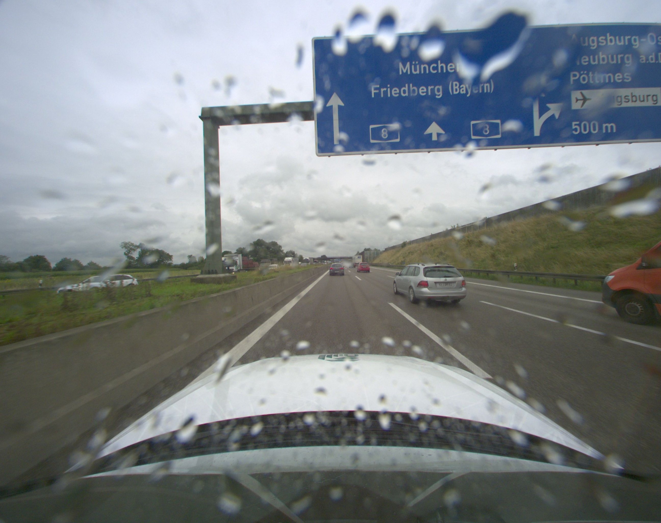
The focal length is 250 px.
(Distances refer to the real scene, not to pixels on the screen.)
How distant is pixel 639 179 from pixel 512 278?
14726 millimetres

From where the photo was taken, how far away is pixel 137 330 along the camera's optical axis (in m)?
3.09

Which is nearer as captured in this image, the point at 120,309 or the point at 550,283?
the point at 120,309

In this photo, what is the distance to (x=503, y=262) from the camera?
25508 mm

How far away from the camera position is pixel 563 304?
329 inches

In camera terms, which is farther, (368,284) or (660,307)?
(368,284)

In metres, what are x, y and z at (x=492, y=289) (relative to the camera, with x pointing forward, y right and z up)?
(12.84, 8.14, -1.52)

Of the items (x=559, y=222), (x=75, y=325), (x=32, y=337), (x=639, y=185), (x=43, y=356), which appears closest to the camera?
(x=43, y=356)

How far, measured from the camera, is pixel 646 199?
61.5ft

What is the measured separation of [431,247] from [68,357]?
194ft

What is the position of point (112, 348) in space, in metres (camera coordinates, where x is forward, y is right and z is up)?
(2.73, -2.45, -0.97)

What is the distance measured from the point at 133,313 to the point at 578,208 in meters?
36.6

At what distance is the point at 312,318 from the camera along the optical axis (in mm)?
6770

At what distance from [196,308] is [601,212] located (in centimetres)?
3139

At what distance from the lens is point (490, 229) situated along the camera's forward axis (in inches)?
1483

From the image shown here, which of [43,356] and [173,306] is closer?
[43,356]

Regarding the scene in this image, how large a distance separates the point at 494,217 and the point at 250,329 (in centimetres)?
4457

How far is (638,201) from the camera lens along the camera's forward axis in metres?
19.5

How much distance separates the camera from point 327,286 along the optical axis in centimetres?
1551

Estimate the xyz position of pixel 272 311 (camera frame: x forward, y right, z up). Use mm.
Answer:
(7732, -1943, -1601)

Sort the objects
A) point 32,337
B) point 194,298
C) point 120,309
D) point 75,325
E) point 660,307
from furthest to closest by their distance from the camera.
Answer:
point 660,307 → point 194,298 → point 120,309 → point 75,325 → point 32,337

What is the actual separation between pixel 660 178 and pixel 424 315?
2701 cm

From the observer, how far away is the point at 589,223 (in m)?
21.4
